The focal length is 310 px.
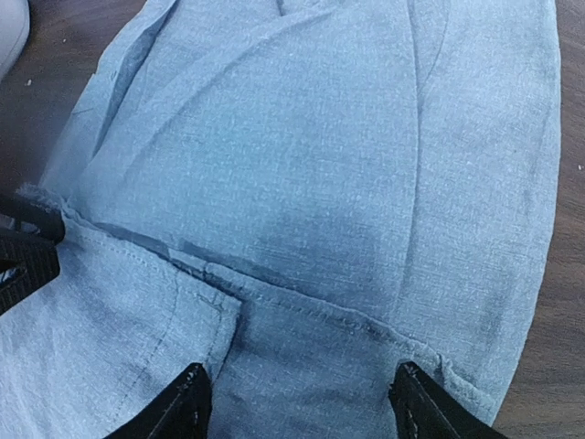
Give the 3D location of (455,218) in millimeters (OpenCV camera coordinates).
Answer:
(52, 0, 94)

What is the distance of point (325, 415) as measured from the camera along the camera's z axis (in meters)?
0.087

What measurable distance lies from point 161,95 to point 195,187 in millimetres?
49

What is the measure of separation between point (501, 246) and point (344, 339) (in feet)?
0.202

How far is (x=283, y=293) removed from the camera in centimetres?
9.7

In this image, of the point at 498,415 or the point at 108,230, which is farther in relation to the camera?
the point at 108,230

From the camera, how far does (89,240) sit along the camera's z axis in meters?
0.117

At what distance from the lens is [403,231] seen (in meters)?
0.094

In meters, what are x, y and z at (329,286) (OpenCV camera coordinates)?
(0.010, 0.022, 0.095)

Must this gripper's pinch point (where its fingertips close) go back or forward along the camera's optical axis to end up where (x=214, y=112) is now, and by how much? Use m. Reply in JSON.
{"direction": "forward", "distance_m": 0.020}

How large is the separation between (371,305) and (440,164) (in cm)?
5.3

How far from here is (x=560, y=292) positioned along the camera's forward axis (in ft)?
0.295

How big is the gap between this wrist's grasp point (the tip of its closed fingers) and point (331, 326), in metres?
0.022

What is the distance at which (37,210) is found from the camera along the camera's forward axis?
4.38 inches

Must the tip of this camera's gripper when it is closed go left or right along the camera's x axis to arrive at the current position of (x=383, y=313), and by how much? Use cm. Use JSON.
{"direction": "right", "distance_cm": 2.5}

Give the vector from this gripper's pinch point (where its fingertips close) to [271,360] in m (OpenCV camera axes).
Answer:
(-0.010, -0.008, 0.002)

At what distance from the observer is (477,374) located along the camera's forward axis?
8.2 centimetres

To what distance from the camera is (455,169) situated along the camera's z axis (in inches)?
3.81

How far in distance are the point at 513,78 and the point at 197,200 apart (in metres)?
0.135

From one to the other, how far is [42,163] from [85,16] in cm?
14.6

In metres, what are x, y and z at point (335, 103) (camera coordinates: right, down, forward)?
(0.014, -0.042, 0.108)

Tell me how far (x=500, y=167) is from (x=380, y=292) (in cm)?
6.2

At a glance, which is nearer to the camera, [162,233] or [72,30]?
[162,233]

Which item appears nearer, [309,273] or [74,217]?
[309,273]

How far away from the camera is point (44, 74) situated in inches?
6.95

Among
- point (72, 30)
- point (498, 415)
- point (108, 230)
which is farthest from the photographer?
point (72, 30)

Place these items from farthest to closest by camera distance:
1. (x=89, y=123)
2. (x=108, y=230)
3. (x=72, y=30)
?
(x=72, y=30)
(x=89, y=123)
(x=108, y=230)
